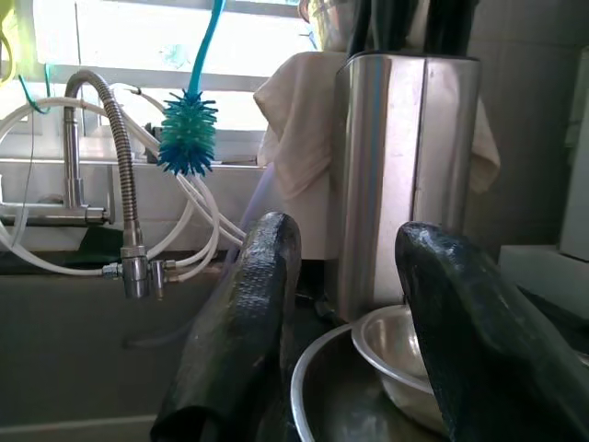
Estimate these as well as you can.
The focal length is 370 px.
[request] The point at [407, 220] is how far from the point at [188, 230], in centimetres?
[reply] 32.2cm
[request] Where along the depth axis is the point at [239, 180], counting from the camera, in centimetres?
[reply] 51.9cm
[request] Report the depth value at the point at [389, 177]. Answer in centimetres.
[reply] 30.4cm
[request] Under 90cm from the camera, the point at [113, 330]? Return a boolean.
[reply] true
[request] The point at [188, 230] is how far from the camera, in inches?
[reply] 20.5in
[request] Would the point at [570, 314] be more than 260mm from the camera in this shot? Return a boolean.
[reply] true
